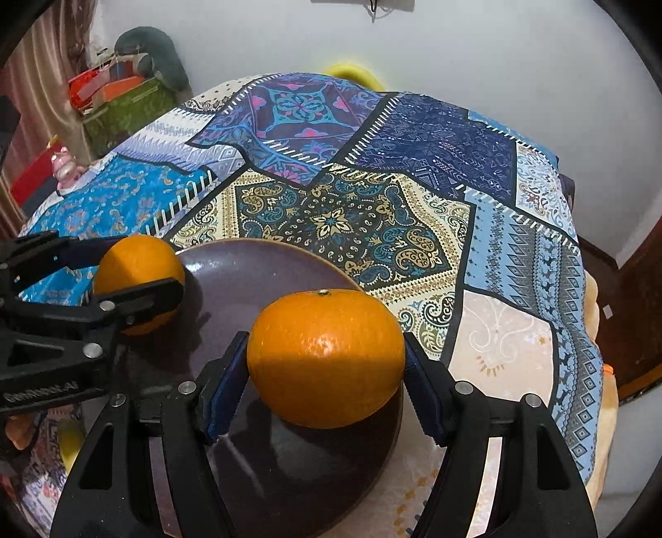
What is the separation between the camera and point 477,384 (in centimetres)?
12.6

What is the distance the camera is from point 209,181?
21.9 cm

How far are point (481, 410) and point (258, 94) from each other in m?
0.396

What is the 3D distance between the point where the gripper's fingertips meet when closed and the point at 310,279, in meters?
0.046

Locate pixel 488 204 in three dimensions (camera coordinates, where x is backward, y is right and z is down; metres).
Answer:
(-0.223, 0.174, -0.074)

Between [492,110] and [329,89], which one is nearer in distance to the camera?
[329,89]

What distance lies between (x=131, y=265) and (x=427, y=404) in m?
0.155

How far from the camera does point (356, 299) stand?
9.9cm

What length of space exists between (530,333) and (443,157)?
0.208m

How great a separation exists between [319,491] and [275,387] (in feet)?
0.199

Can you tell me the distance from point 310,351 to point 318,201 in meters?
0.176

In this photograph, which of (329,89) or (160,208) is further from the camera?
(329,89)

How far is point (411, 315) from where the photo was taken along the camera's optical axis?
159 mm

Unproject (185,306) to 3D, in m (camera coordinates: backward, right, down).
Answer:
(-0.151, -0.091, 0.022)

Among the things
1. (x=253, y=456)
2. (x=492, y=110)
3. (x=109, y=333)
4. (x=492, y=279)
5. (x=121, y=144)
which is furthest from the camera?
(x=492, y=110)

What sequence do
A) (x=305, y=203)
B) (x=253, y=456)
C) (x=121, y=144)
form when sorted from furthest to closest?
1. (x=121, y=144)
2. (x=305, y=203)
3. (x=253, y=456)

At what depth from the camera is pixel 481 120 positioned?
0.280 metres

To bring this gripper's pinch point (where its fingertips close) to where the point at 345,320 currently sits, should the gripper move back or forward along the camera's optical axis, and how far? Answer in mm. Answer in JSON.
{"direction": "back", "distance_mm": 40}

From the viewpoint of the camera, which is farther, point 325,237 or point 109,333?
point 325,237

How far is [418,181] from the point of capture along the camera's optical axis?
9.20 inches

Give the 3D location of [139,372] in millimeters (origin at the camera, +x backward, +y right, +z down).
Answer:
(-122, -117, 62)

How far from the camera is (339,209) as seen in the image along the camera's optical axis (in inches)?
8.67

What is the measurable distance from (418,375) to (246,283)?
0.394 ft

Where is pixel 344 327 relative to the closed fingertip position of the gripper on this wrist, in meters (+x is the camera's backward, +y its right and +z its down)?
(0.042, 0.006, -0.018)

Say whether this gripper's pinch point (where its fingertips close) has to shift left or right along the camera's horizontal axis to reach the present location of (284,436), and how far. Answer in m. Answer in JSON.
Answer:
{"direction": "left", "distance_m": 0.021}

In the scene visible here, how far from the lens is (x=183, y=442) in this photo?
1.90 inches

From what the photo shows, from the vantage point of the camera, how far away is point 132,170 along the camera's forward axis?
24.0 centimetres
